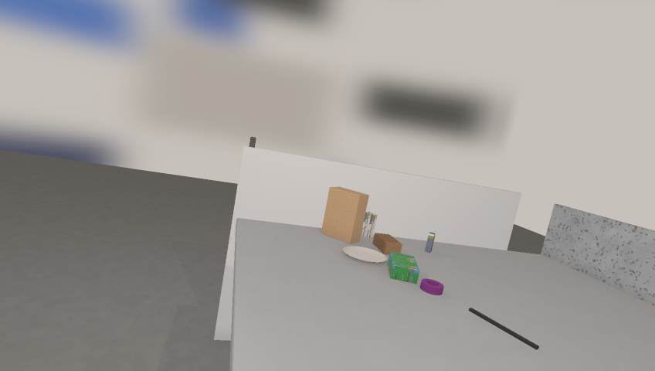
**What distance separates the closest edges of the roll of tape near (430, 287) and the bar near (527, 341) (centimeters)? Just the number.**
8

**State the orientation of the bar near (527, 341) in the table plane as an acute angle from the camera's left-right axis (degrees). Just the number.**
57

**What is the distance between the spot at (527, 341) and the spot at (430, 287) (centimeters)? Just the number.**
24

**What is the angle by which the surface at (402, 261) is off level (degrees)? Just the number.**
0

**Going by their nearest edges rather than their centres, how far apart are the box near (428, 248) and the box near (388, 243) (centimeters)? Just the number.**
14

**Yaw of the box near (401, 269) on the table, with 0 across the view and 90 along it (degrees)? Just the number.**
84

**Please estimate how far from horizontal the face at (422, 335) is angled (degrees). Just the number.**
0

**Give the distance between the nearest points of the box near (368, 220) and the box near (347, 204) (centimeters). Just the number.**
7

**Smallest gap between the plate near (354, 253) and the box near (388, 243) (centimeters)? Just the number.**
3

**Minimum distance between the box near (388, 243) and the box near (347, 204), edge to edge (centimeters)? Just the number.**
5

